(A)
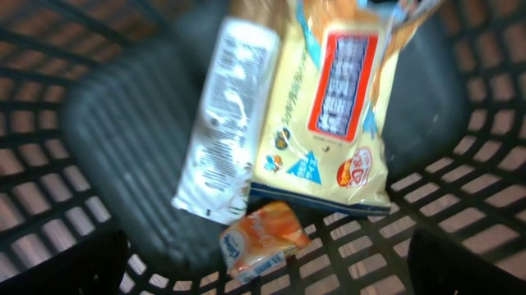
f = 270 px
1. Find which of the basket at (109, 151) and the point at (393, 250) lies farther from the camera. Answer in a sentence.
Of the two, the basket at (109, 151) and the point at (393, 250), the farther is the basket at (109, 151).
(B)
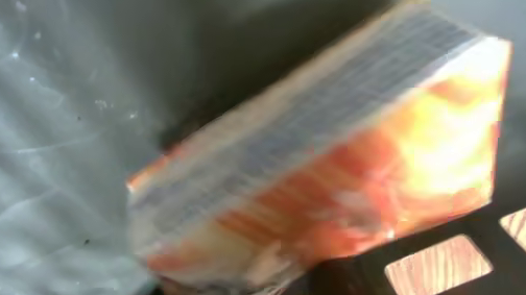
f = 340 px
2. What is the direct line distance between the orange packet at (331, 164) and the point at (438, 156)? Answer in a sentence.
The distance of the orange packet at (331, 164) from the point at (438, 156) is about 22 mm.
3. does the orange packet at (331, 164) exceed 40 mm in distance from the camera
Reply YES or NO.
YES
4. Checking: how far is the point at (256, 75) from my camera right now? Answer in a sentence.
By my estimate, the point at (256, 75) is 81 mm from the camera.
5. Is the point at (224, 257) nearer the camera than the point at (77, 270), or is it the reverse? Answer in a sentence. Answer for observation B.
Between the point at (77, 270) and the point at (224, 257), the nearer to the camera turns out to be the point at (224, 257).
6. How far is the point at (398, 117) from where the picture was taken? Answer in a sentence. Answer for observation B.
From where the picture was taken, the point at (398, 117) is about 62 mm away.
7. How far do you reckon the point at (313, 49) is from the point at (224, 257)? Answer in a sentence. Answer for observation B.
Measured in 3D, the distance from the point at (313, 49) to the point at (224, 257) is 51 mm.
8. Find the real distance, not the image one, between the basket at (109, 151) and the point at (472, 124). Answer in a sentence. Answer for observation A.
distance from the basket at (109, 151) to the point at (472, 124) is roughly 356 mm
